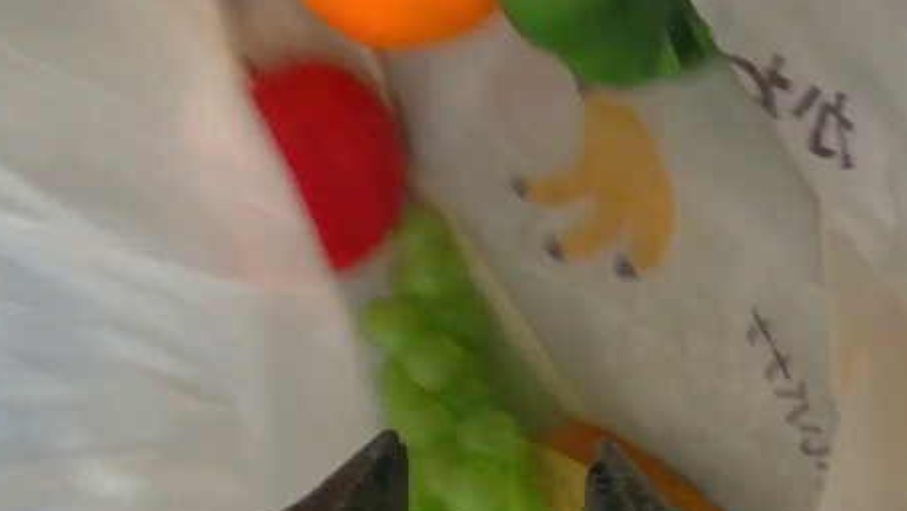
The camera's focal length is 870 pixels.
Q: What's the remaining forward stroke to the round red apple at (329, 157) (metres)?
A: 0.14
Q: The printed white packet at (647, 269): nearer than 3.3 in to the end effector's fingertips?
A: no
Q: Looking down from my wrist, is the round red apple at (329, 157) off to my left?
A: yes
